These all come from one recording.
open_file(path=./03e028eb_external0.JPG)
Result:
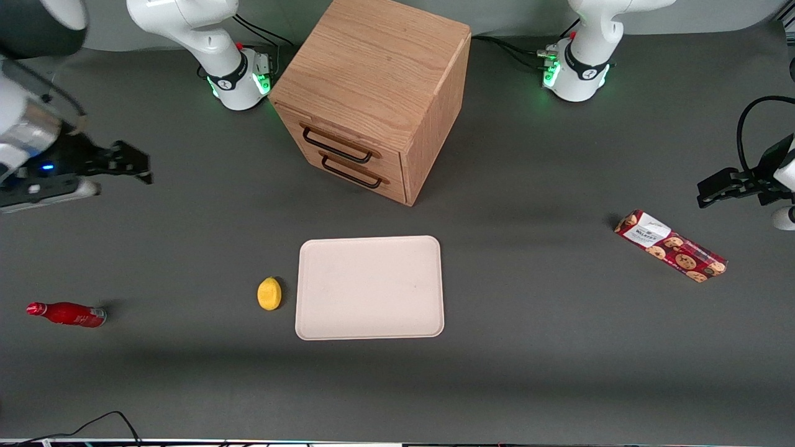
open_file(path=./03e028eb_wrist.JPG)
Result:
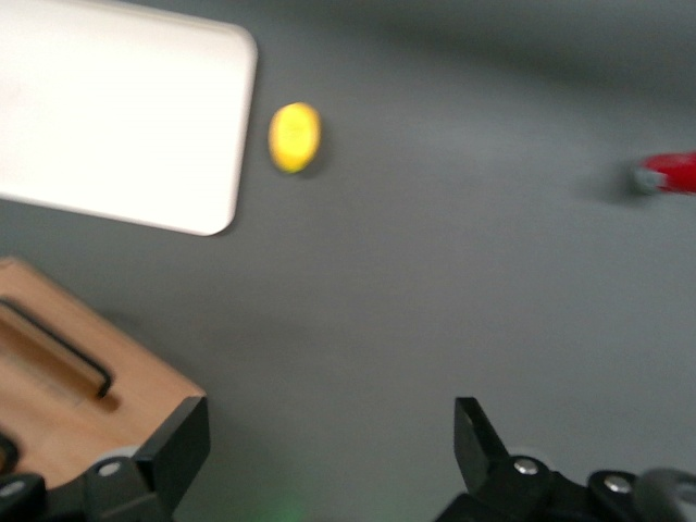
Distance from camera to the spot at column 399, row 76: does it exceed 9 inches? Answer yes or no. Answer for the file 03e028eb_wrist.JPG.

Yes.

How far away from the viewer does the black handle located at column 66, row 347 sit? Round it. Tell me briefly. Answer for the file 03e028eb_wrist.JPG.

Roughly 19 inches from the viewpoint.

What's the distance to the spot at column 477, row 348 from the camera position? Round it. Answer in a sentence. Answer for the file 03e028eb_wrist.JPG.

It's 24 inches away.

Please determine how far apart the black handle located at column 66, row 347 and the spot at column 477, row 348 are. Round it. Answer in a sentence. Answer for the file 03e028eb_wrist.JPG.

I get 21 inches.

